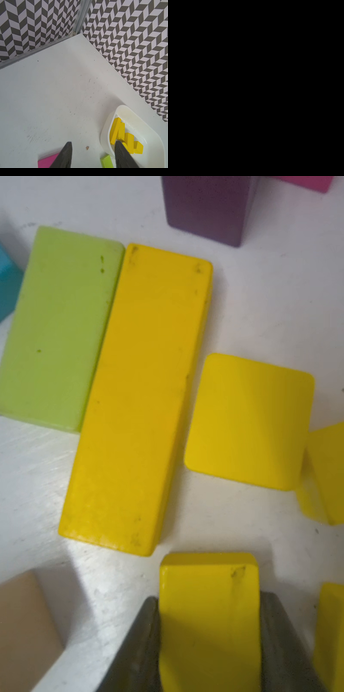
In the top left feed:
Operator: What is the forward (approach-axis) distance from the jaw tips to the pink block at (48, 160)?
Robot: approx. 6.7 cm
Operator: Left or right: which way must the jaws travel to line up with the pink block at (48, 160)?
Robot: left
